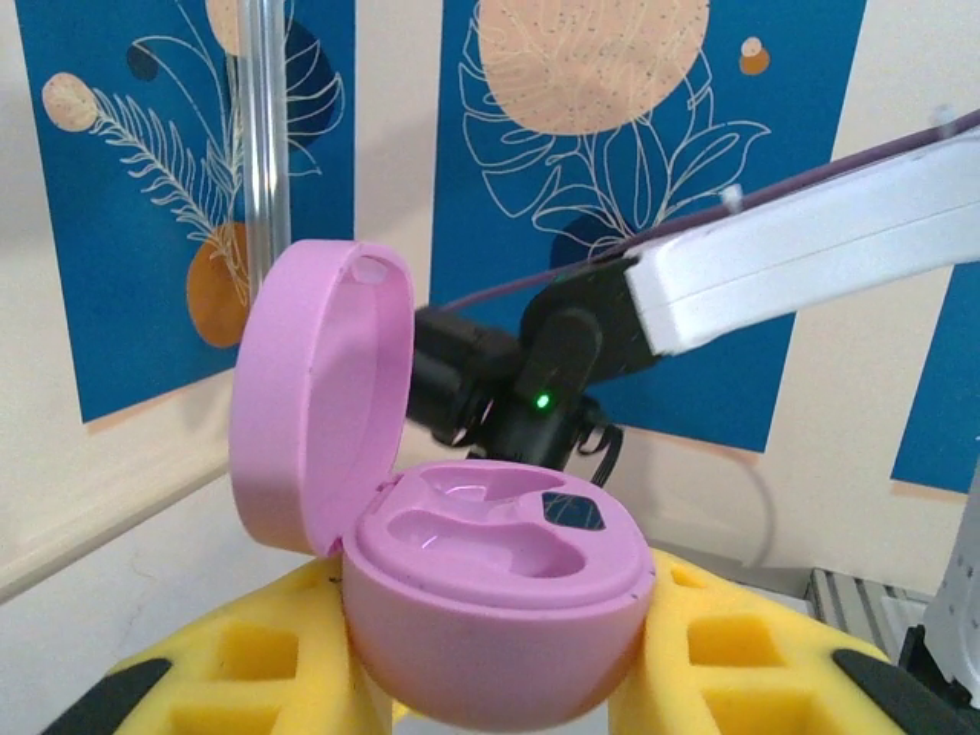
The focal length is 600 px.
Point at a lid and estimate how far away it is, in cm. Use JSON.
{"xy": [339, 452], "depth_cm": 9.3}
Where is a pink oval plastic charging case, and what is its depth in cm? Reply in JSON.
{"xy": [512, 544], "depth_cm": 7.7}
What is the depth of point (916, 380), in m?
0.594
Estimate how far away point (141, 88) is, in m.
0.613
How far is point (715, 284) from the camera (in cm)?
29.8
